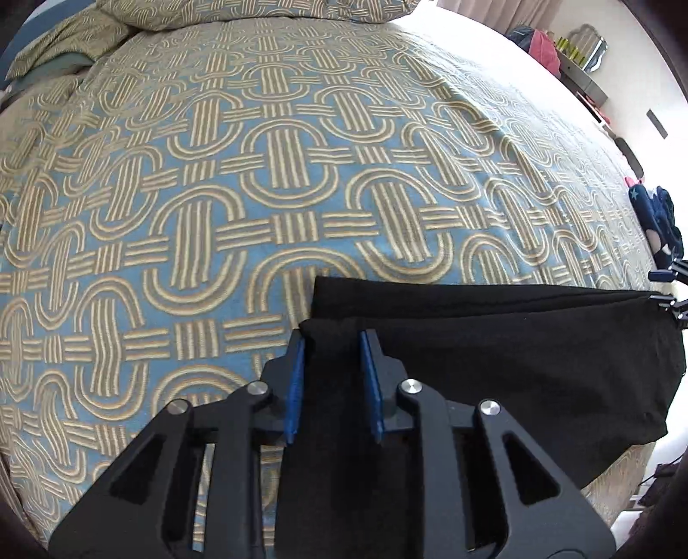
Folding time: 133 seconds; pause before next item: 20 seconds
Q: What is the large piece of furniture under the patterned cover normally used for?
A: It is normally used for sleeping or resting on.
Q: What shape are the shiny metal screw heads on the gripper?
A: Round
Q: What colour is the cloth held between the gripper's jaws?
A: Black
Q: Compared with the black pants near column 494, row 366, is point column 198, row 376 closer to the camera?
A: yes
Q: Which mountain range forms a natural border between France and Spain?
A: The Pyrenees form a natural border between France and Spain.
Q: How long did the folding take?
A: 133 seconds
